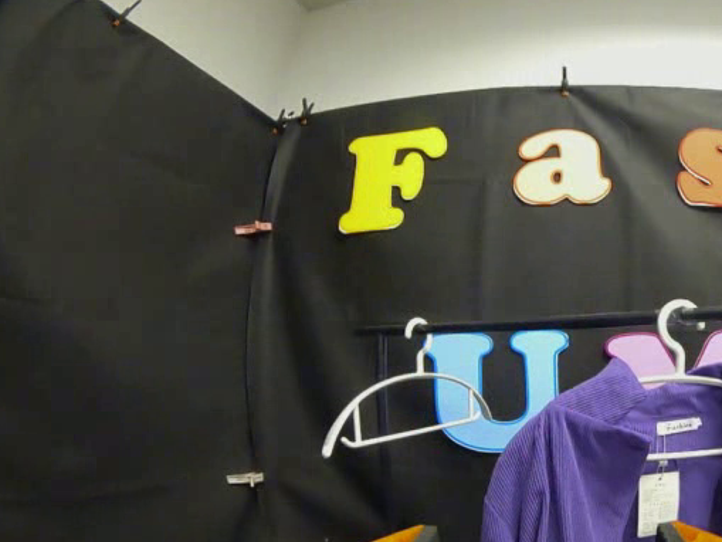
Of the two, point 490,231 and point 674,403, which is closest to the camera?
Point 674,403.
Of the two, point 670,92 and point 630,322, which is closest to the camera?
Point 630,322.
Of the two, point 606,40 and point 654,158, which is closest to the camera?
Point 654,158.
